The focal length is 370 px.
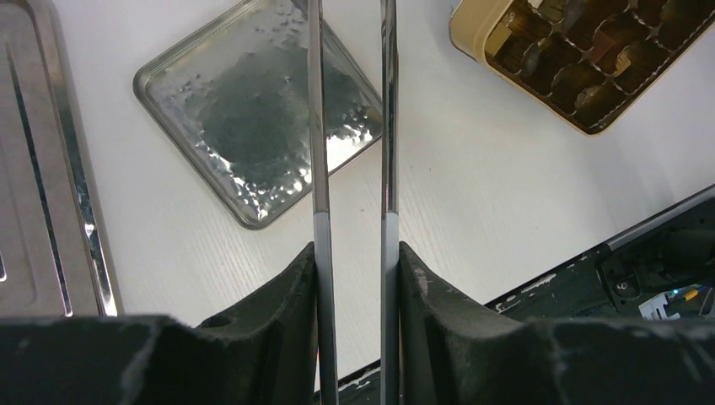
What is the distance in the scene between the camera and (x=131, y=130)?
337 millimetres

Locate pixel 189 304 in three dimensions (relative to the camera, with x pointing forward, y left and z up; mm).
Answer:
(349, 168, -97)

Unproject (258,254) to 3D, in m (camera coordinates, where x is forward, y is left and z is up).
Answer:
(0.360, 0.104, -0.050)

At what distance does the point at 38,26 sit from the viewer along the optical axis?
319 millimetres

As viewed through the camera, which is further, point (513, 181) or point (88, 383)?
point (513, 181)

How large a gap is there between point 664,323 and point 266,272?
35.5cm

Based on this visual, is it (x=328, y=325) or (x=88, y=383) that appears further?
(x=328, y=325)

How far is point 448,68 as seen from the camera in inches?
15.44

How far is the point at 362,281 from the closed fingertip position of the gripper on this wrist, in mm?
238

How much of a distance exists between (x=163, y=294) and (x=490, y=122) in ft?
1.243

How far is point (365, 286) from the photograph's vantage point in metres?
0.380

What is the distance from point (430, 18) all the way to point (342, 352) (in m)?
0.363

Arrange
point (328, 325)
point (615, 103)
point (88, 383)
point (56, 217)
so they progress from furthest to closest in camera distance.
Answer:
point (615, 103), point (56, 217), point (328, 325), point (88, 383)

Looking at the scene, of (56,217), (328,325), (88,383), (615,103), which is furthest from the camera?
(615,103)

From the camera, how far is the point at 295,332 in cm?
8.0

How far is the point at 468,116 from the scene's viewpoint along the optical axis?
397 mm

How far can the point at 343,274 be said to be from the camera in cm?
37.6

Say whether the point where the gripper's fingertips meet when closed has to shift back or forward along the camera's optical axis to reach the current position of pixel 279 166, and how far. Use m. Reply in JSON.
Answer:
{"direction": "forward", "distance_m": 0.209}

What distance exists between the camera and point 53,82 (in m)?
0.323

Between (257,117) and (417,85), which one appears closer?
(257,117)

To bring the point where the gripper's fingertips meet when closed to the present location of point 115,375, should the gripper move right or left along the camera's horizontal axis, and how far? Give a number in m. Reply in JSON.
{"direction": "left", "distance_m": 0.019}

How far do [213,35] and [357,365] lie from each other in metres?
0.360

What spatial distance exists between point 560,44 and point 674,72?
200 millimetres

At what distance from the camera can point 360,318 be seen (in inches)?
14.94

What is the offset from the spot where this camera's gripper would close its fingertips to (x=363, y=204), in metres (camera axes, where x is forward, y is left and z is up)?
(0.229, -0.002, 0.018)

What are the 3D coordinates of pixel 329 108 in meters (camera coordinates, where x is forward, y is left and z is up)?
(0.366, 0.034, 0.096)

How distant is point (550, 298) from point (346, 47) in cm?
35.8
